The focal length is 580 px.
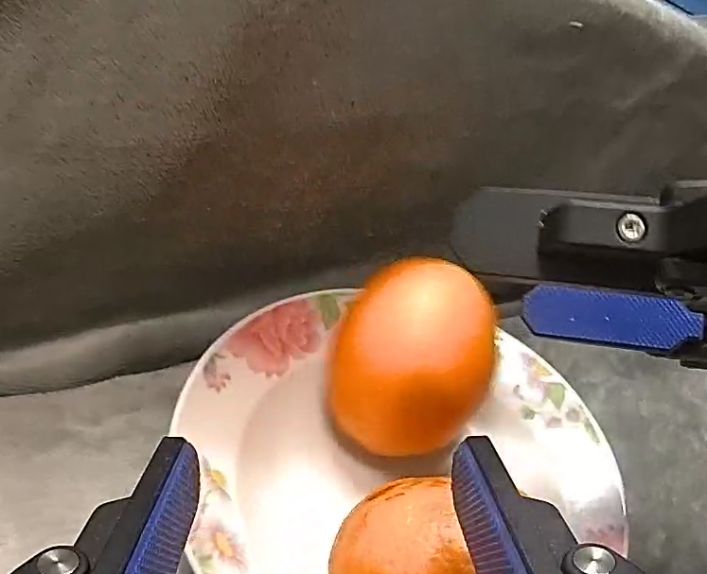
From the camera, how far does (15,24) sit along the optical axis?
13.3cm

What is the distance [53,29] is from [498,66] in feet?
0.537

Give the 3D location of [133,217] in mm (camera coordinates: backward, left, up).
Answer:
(-187, 74, 24)

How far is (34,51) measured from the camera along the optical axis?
14.0cm

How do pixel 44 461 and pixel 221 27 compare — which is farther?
pixel 44 461

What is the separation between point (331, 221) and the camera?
0.238 meters

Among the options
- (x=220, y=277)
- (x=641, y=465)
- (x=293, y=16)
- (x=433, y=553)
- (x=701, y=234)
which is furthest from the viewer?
(x=641, y=465)

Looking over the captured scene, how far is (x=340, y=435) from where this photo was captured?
8.92 inches

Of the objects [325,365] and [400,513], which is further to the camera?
[325,365]

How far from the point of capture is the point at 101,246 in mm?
192

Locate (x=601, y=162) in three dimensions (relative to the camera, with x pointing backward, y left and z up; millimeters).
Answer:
(-289, -134, 67)

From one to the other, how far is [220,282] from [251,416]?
0.060 meters

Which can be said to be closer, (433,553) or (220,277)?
(433,553)

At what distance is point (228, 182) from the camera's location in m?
0.196

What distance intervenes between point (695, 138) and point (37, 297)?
1.206 ft

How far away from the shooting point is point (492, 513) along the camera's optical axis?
0.305ft

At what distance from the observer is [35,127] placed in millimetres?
153

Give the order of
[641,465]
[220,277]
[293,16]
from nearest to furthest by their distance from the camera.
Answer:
[293,16] → [220,277] → [641,465]

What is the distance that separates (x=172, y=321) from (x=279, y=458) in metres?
0.077

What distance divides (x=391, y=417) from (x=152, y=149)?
4.72 inches

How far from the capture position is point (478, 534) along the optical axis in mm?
100

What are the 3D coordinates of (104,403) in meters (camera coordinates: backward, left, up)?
(-0.213, 0.099, -0.046)

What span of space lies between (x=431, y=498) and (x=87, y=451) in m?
0.128
